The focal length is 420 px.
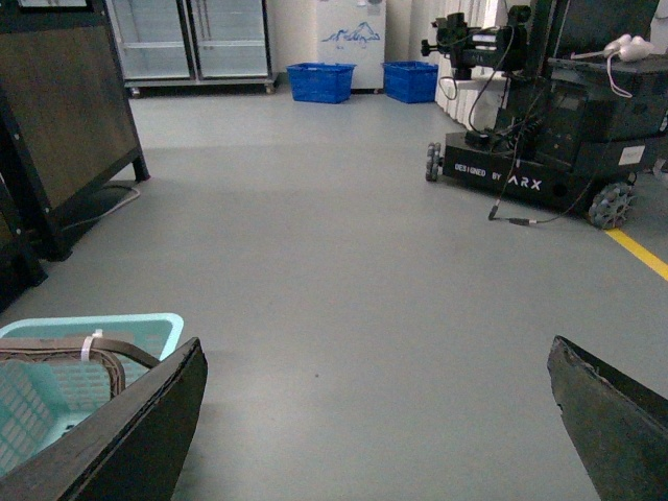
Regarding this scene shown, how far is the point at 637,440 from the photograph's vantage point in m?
0.074

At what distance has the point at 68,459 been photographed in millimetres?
63

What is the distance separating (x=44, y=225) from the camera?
1.190 meters

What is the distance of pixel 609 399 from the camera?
0.079 m

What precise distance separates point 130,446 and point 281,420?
2.343 ft

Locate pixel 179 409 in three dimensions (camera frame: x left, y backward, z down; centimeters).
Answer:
(3.2, -8.5, 3.2)

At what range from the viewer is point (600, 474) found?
82 mm

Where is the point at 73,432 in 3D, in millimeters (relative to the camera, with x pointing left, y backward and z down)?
(44, -69, 30)

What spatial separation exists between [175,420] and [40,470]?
0.025 m

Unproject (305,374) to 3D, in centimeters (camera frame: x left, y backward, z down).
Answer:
(5.7, -82.3, 23.5)

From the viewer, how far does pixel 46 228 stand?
1.189m

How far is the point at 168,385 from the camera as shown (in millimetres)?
81

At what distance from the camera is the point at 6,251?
3.502ft

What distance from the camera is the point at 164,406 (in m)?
0.079
